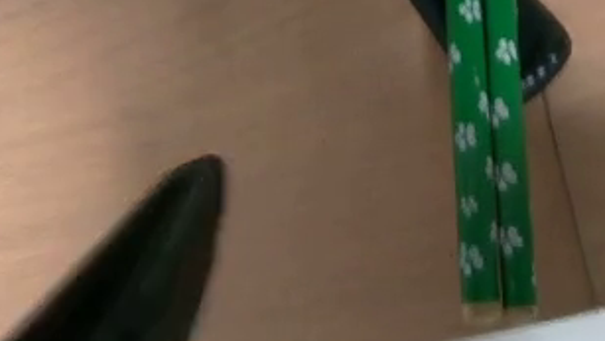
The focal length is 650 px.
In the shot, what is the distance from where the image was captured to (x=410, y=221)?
0.15 meters

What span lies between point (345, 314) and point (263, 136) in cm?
4.9

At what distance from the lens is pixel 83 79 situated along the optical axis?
189 mm

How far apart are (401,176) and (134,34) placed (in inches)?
3.29

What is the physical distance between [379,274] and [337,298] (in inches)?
0.46

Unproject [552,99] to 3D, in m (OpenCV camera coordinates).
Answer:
(0.058, -0.017, 0.143)

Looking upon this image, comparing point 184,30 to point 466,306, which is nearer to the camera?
point 466,306

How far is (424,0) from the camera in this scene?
5.73 inches

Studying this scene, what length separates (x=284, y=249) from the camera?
162 millimetres

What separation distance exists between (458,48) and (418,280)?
5.4 centimetres

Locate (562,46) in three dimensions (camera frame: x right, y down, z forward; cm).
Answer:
(5.7, -2.8, 13.6)

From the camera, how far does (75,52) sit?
19.0cm

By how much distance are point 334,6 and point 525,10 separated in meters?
0.05

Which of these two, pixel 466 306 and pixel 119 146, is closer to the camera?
pixel 466 306

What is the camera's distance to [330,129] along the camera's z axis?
0.532 ft

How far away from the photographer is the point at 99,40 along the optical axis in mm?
188

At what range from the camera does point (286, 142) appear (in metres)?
0.17

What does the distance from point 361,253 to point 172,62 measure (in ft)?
0.24

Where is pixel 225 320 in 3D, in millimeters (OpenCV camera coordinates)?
(-18, 37, 166)

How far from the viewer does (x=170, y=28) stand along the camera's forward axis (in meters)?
0.18
